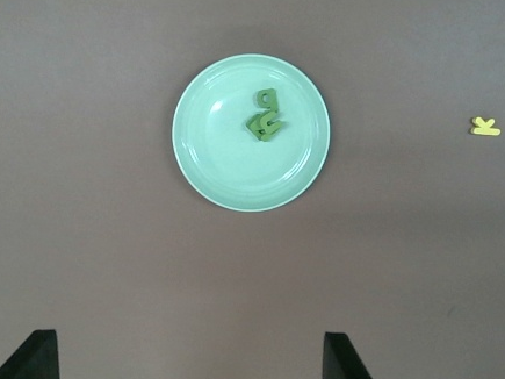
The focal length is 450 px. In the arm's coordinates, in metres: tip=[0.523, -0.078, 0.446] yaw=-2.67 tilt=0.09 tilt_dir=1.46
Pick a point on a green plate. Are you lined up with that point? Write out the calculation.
Green plate: pixel (244, 173)
Going straight down, the gripper lands at: (227, 178)
Gap right in the image ≈ 0.022 m
Gap up in the image ≈ 0.007 m
Image right, in the arm's axes = (cos(yaw), sin(yaw)) = (cos(-2.67), sin(-2.67)) = (-0.891, -0.454)
Image up, in the arm's axes = (-sin(yaw), cos(yaw)) = (0.454, -0.891)
Move = gap right * image right + gap up * image up = 0.022 * (-0.891, -0.454) + 0.007 * (0.454, -0.891) = (-0.016, -0.016) m
Goal = tip + move = (0.523, -0.078) + (-0.016, -0.016) = (0.507, -0.094) m
Distance to move = sqrt((-0.016)^2 + (-0.016)^2) = 0.023 m
Lined up (within 0.02 m)? 0.023 >= 0.02, so no
